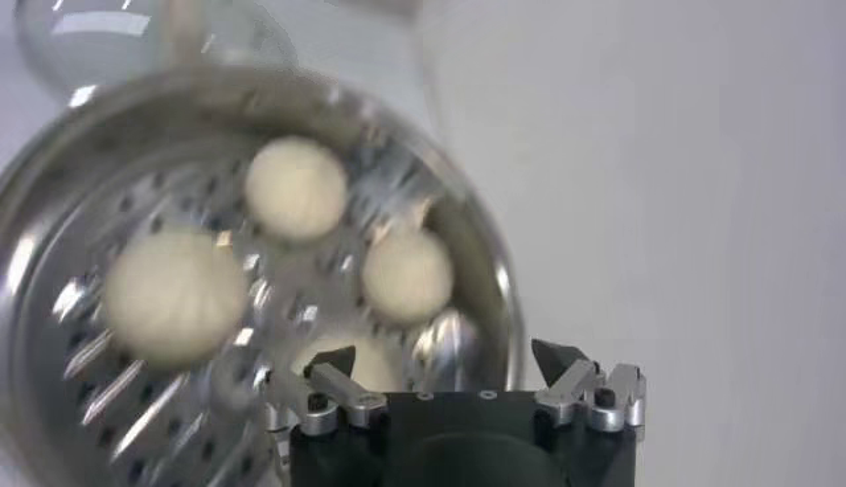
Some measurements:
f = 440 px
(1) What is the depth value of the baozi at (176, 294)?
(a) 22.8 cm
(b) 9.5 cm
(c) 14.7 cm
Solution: a
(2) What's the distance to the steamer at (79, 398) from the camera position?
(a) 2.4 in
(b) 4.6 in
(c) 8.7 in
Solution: c
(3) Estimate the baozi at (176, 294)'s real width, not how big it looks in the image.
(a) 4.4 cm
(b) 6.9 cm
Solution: b
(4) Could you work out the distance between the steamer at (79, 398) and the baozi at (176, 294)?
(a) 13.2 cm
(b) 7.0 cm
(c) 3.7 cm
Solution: b
